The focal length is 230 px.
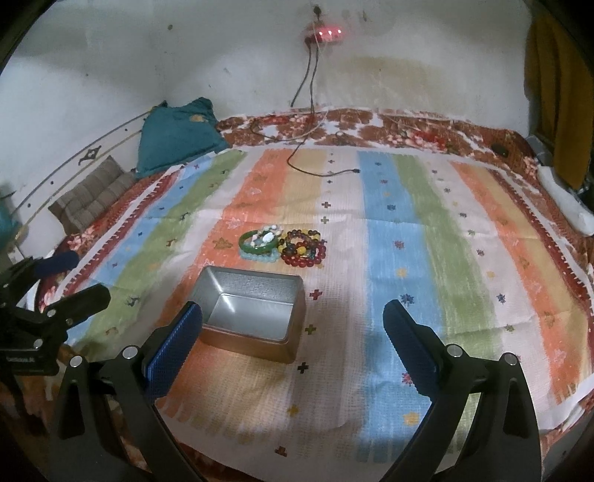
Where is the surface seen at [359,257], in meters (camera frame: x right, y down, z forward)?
(0.106, 0.025, 0.374)

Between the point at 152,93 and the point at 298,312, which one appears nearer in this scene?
the point at 298,312

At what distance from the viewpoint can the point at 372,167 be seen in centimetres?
61.0

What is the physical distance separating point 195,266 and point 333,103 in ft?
3.153

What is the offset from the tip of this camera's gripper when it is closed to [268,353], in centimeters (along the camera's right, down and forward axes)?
(-3.4, 9.2, 11.3)

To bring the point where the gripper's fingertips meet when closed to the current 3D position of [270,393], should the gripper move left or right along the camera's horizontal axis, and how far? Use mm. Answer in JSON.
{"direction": "left", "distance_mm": 31}

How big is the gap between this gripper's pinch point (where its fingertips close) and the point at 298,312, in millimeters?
147

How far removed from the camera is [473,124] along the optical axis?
2.479ft

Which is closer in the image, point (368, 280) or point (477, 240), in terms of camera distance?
point (368, 280)

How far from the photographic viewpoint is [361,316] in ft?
0.961

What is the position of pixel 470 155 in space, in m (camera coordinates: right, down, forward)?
(0.695, -0.346, 0.664)

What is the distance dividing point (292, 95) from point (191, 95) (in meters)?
0.592

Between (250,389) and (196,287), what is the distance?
0.503 feet

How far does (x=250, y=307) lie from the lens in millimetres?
320

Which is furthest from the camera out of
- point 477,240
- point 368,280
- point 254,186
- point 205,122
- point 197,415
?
point 205,122

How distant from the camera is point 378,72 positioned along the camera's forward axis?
0.767 meters

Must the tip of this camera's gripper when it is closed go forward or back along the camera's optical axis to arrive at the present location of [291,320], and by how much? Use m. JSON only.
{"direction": "forward", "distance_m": 0.111}

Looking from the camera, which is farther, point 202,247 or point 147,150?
point 147,150

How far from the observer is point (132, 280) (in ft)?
1.221

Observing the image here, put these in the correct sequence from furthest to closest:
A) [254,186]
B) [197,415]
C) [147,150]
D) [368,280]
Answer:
1. [147,150]
2. [254,186]
3. [368,280]
4. [197,415]

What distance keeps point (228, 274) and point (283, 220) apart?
0.197 meters

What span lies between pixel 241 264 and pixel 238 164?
44.5cm

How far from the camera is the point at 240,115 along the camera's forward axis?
1040 millimetres

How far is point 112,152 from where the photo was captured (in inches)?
29.87

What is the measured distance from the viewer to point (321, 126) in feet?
2.858

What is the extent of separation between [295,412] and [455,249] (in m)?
0.386

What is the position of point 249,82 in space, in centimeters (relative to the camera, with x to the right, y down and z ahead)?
(-23.6, -80.7, 92.4)
